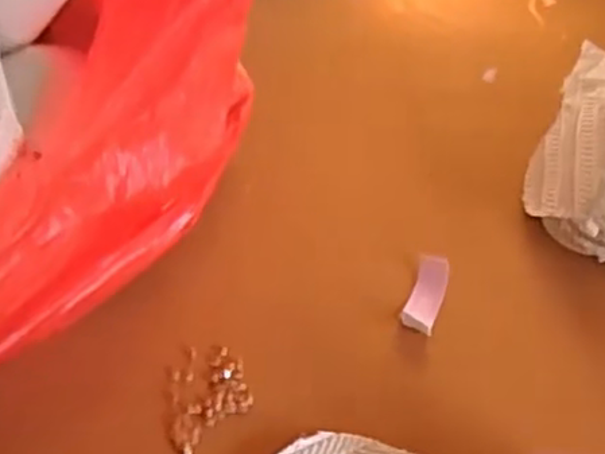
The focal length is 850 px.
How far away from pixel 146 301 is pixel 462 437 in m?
0.196

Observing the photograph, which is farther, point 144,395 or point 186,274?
point 186,274

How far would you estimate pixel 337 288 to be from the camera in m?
0.495

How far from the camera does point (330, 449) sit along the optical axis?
0.419 metres

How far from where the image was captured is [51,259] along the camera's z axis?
16.39 inches

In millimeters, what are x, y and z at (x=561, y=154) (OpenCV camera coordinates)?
(160, -45, 516)

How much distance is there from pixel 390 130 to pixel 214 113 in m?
0.153

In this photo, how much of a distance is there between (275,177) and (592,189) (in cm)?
20.3

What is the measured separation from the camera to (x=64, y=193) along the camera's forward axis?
0.411 metres

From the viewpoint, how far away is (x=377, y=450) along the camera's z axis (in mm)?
421

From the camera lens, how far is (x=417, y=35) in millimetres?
660

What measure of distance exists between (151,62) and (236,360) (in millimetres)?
160

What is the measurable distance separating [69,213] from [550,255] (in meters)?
0.267

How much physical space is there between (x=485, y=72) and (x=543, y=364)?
0.257 m

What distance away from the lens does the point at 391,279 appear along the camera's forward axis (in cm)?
49.5

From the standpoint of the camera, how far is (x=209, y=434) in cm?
43.8

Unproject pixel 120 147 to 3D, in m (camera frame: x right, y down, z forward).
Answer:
(-0.085, -0.037, 0.426)

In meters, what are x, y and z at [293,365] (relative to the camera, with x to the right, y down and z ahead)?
(-0.005, 0.076, 0.463)

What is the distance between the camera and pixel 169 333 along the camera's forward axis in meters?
0.482
